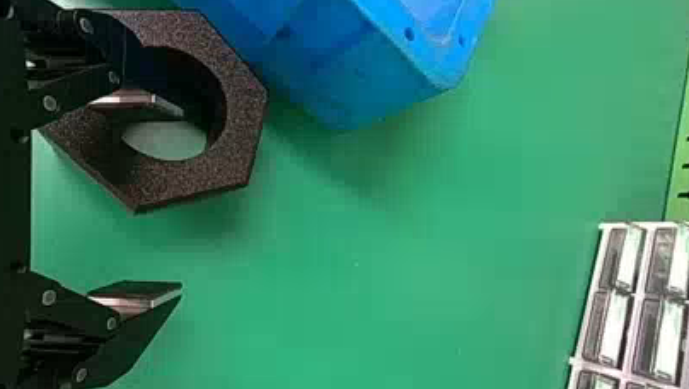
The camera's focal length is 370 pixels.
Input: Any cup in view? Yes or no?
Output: No.
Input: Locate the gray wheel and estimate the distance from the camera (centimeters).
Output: No gray wheel in view.
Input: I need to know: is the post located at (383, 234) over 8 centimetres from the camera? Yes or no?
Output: Can't see any post.
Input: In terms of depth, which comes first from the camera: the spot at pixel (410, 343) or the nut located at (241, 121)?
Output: The nut located at (241, 121).
